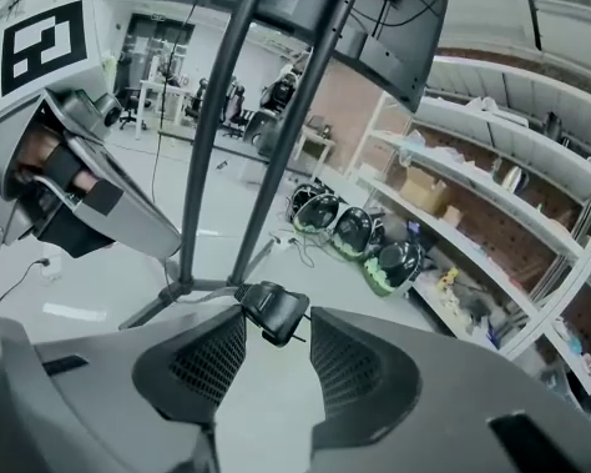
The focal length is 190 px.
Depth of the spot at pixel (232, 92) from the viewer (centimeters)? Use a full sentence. Seen from the camera, the spot at pixel (232, 92) lies at a depth of 236.8 cm.
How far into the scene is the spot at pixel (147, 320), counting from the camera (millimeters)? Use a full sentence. The estimated depth of the spot at pixel (147, 320) from the camera is 519 mm.
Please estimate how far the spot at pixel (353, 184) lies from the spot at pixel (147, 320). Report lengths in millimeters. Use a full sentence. As the crow flies, the spot at pixel (353, 184) to the spot at pixel (147, 320) is 2693 mm.
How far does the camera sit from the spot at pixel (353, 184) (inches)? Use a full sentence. The distance from the camera to the spot at pixel (353, 184) is 103.4 in.
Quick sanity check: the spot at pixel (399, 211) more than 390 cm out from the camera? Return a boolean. false
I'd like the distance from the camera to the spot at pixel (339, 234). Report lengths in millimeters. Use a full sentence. The z-distance from the camera to the spot at pixel (339, 234) is 1509 mm.
